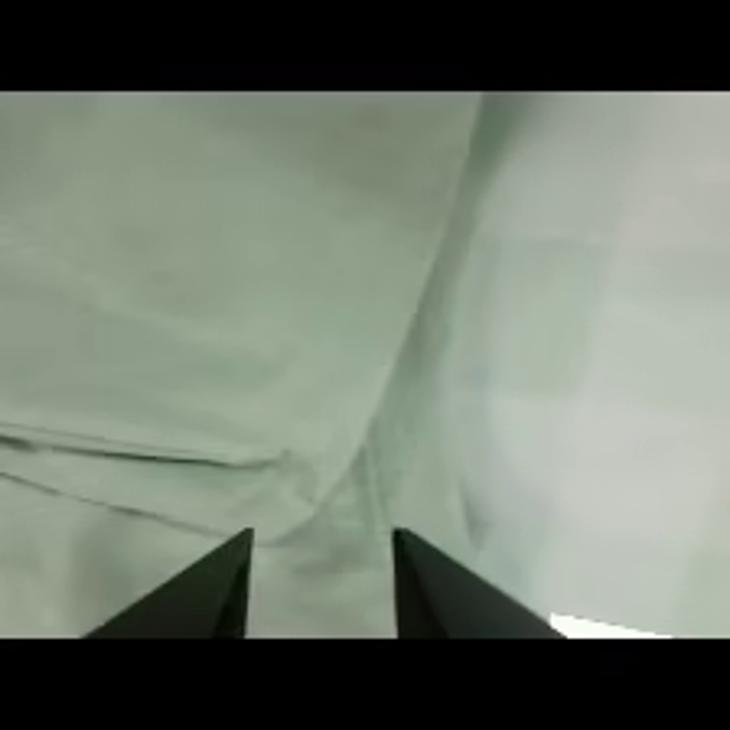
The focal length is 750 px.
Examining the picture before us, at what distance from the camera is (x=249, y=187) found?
0.20m

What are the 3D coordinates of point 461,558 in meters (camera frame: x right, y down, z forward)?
(0.046, 0.049, 0.237)

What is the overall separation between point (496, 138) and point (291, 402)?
9.4 centimetres

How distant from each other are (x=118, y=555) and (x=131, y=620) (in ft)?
0.46

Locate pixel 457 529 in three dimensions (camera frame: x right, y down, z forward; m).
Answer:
(0.044, 0.039, 0.233)

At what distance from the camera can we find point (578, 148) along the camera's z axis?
7.22 inches

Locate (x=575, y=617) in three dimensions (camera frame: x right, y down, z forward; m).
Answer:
(0.081, 0.067, 0.236)

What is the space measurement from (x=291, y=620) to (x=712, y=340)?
0.526ft

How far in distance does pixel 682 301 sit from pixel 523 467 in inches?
2.43

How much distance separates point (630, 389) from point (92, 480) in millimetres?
175

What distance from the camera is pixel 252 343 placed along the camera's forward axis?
223 millimetres

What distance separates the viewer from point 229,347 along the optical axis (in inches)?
8.87

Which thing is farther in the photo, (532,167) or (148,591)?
(148,591)

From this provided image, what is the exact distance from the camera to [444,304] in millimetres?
206

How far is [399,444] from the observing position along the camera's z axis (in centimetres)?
22.6

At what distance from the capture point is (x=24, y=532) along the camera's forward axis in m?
0.28

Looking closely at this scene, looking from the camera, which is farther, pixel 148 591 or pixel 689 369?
pixel 148 591

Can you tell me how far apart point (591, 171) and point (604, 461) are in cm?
7.9

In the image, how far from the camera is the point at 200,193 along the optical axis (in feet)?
0.68

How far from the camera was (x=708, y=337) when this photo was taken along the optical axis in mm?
191

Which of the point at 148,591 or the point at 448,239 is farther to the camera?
the point at 148,591
